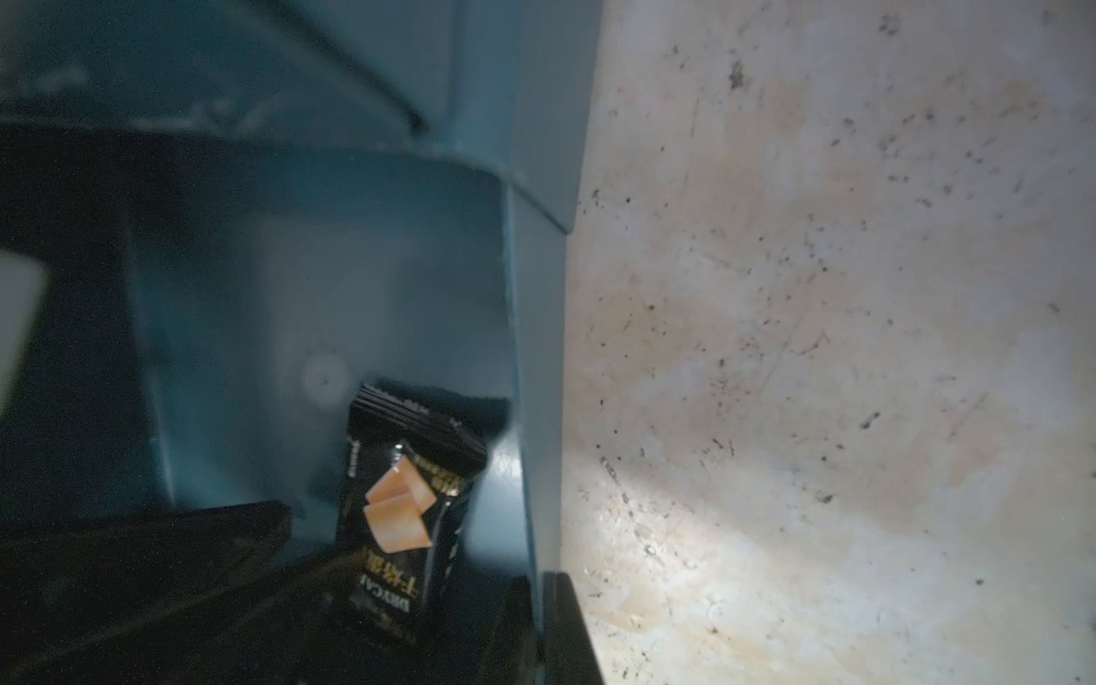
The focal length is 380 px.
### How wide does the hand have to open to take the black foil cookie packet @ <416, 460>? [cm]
4.3 centimetres

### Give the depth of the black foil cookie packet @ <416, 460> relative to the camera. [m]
0.129 metres

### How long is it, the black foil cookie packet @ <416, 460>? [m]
0.080 metres

